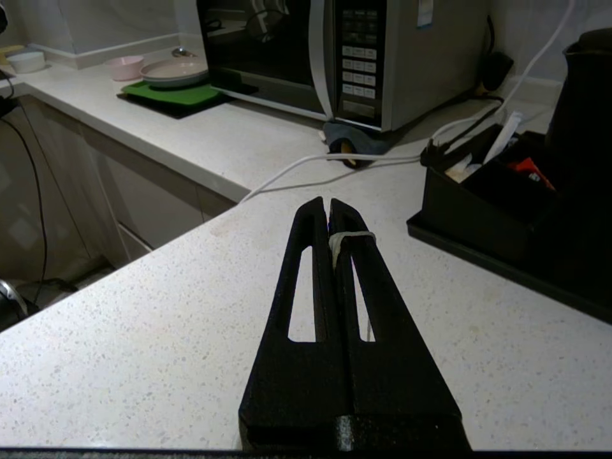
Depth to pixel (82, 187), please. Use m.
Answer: 1.42m
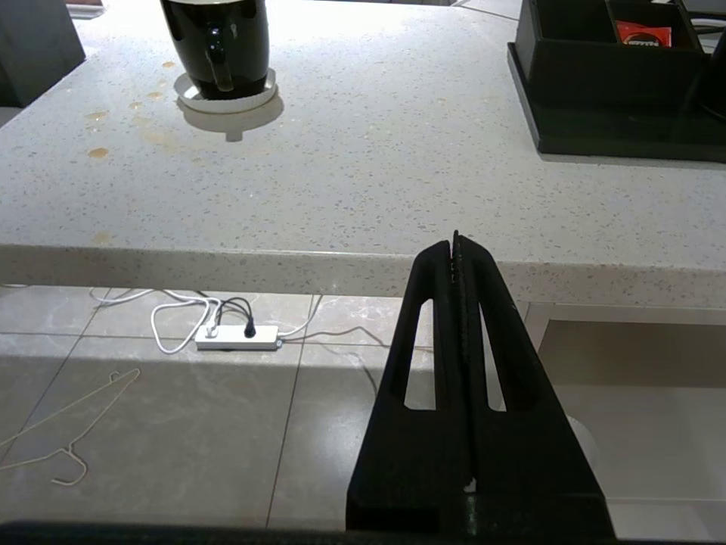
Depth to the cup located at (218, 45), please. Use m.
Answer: 0.43m
